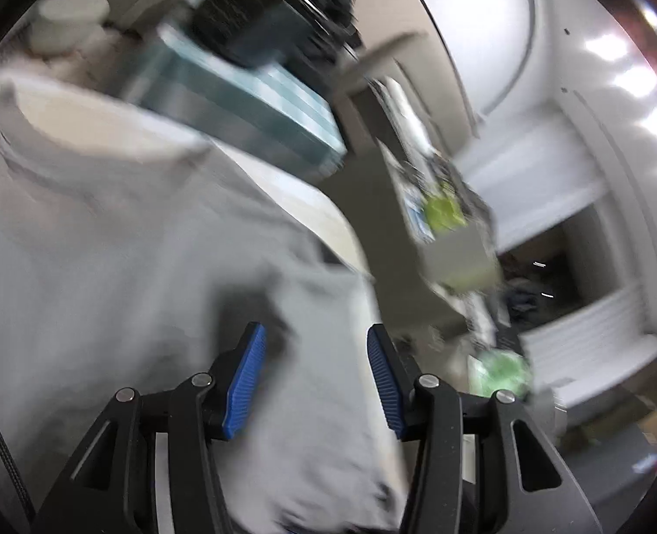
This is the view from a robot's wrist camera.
the point at [228, 94] z-depth	49.3 cm.
farther one between the point at [481, 362] and the point at [328, 384]	The point at [481, 362].
estimated depth of the point at [229, 106]	53.1 cm.
depth to the point at [394, 408]	7.3 cm.
the point at [312, 371] observed depth	20.7 cm.
the point at [273, 365] observed depth	18.1 cm.
Euclidean the point at [481, 362]–the point at [229, 106]	76.3 cm.
